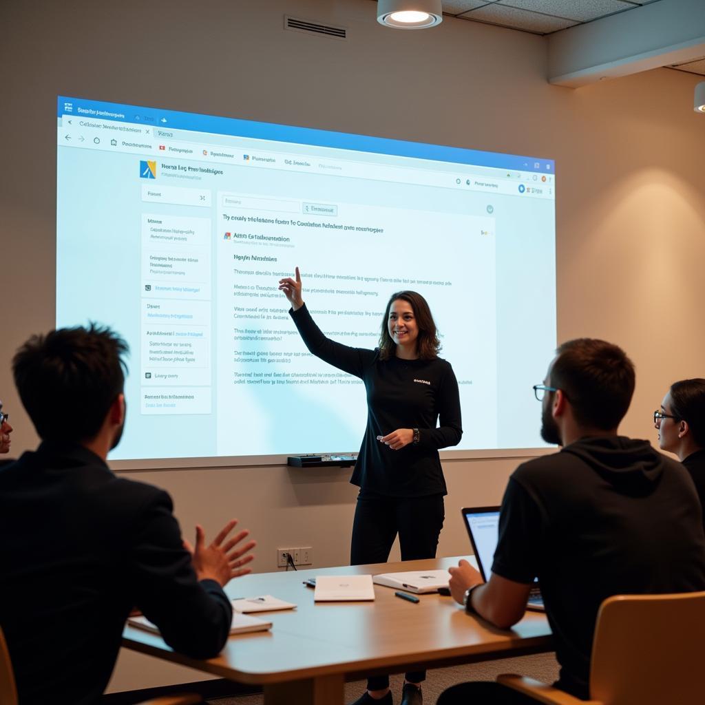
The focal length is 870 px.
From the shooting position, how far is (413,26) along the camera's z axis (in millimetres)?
3783

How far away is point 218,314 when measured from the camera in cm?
407

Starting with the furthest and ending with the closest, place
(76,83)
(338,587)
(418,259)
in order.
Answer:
(418,259)
(76,83)
(338,587)

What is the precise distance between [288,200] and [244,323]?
658 mm

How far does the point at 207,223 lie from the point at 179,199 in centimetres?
17

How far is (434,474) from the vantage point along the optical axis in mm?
3783

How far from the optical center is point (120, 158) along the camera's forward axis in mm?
3850

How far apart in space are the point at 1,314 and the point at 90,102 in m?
1.00

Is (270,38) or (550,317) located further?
(550,317)

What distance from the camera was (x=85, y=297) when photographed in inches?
147

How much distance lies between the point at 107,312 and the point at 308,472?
4.11ft

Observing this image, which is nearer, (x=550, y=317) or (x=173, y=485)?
(x=173, y=485)

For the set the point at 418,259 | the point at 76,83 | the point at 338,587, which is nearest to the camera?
the point at 338,587

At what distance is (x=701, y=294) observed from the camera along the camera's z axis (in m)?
5.99

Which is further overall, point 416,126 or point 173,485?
point 416,126

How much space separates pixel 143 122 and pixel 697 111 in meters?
3.64

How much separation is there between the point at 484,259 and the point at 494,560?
3.11 meters

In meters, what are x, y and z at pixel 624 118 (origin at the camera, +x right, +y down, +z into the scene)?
(1.75, -1.51, 5.59)

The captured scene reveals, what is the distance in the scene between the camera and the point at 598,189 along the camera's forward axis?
5438 millimetres

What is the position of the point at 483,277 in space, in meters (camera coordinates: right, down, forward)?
(0.74, -0.42, 4.88)

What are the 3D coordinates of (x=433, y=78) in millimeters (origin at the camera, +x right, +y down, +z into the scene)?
(447, -1514, 4797)

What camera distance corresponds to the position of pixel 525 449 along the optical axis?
4988mm

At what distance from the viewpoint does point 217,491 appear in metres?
4.04
